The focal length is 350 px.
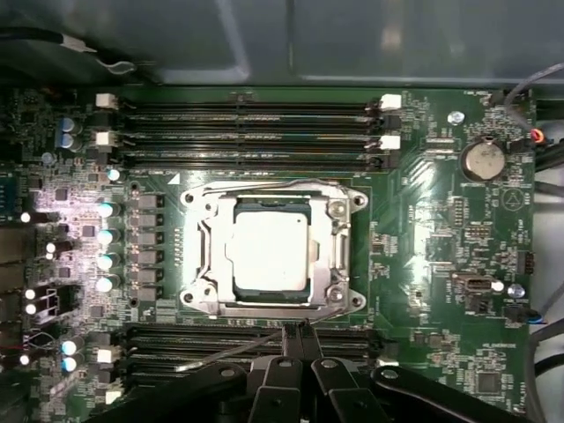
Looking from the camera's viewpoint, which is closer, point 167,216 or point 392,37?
point 392,37

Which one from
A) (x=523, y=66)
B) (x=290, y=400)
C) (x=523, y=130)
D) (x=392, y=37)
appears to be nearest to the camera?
(x=290, y=400)

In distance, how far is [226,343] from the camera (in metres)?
0.19

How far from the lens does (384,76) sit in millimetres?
181

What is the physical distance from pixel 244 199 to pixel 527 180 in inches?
6.12

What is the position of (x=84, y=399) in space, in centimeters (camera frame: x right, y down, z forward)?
(-11.4, 10.5, 20.0)

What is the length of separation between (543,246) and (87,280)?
266mm

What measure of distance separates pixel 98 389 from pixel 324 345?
13.3 centimetres

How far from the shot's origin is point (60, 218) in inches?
7.82

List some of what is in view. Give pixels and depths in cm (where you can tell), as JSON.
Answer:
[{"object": "cpu cover", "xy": [339, 251], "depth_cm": 18.7}, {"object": "thin wire lever", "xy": [225, 353]}]

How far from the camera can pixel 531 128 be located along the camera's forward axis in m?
0.17

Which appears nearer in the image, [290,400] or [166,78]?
[290,400]

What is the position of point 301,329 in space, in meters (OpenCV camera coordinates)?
(0.009, 0.049, 0.153)

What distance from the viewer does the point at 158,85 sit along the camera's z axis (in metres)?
0.20

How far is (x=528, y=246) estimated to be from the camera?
0.19 meters

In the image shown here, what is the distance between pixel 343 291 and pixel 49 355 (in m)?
0.17

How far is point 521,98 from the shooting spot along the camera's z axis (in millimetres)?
183

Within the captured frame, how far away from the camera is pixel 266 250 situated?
18.6cm
